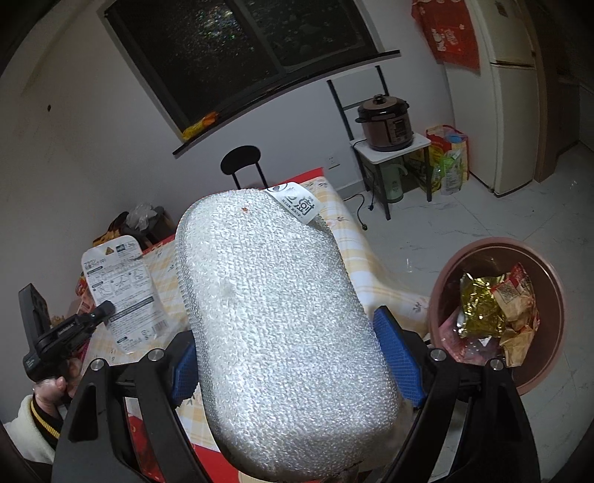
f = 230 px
Of pixel (x=315, y=360) and pixel (x=471, y=179), the one in front from the camera's view is pixel (x=315, y=360).
Relative to pixel (x=235, y=154), pixel (x=211, y=161) is further back by twenty-six centimetres.
The distance of pixel (x=454, y=233) from pixel (x=471, y=179) is about fifty-six centimetres.
Relative to the camera, pixel (x=143, y=270) sits at a depth of thirty centimetres.
In this image, pixel (x=454, y=233) is behind pixel (x=124, y=254) by roughly seventy-seven centimetres.
